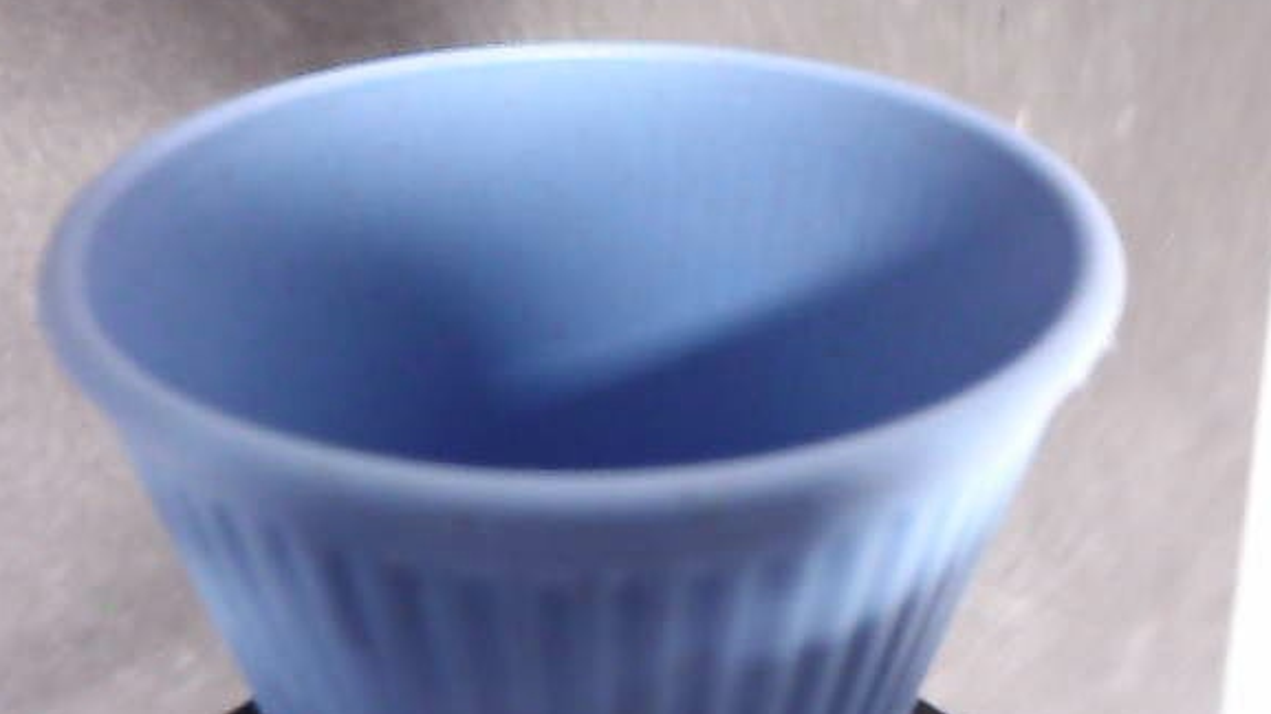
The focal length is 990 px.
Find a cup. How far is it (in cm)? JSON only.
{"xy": [598, 523], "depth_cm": 5.4}
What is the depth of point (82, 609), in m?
0.200
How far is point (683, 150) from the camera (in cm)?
11.3
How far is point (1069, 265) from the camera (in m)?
0.077
